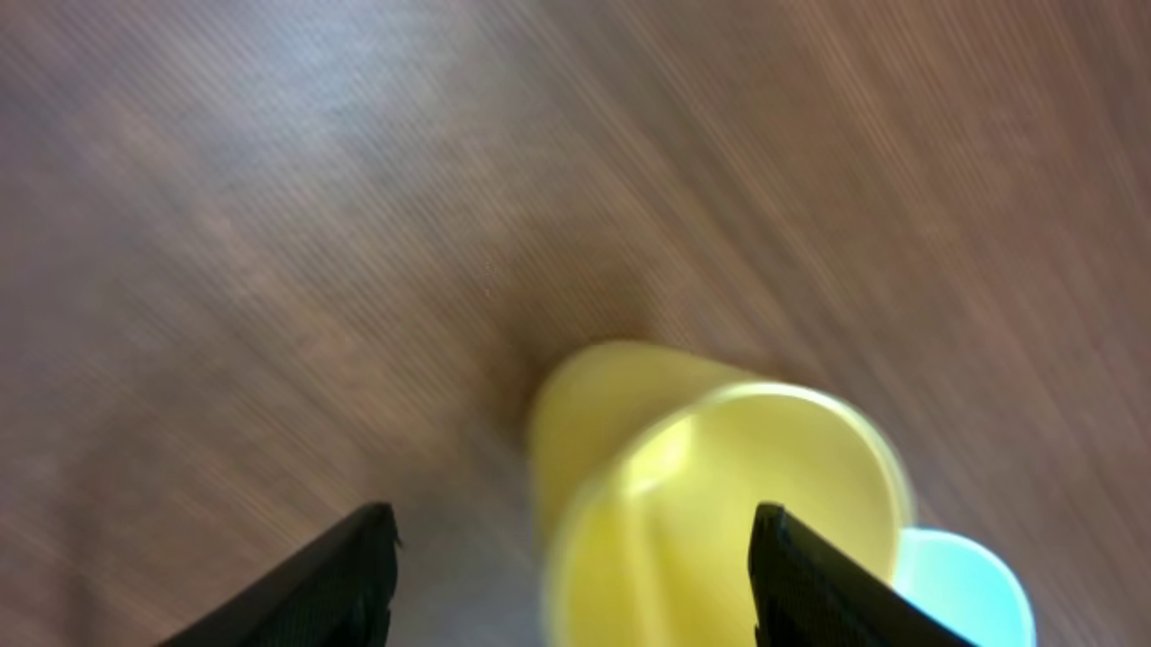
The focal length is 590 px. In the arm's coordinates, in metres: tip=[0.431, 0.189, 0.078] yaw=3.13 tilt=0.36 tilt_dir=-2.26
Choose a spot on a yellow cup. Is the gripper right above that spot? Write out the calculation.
Yellow cup: at (689, 450)
Spot straight below the gripper: (507, 382)
Offset right in the picture: about 0.055 m
Offset up in the picture: about -0.021 m
Picture right, in the arm's axes = (cos(yaw), sin(yaw)) = (cos(3.13), sin(3.13)) = (-1.000, 0.012)
Picture up, in the arm's axes = (-sin(yaw), cos(yaw)) = (-0.012, -1.000)
Move = offset right * picture right + offset up * picture up = 0.055 * (-1.000, 0.012) + (-0.021) * (-0.012, -1.000) = (-0.055, 0.022) m
Target = tip + move = (0.431, 0.189) + (-0.055, 0.022) = (0.376, 0.211) m
Distance to move = sqrt((-0.055)^2 + 0.022^2) = 0.059 m
Lined up (within 0.02 m)? 0.059 >= 0.02, so no
